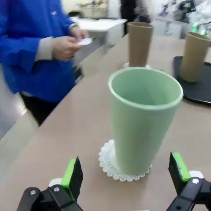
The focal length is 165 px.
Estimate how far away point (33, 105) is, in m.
0.650
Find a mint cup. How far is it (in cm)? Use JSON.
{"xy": [142, 119], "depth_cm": 17.0}
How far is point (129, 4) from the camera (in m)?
2.091
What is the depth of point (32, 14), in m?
0.439
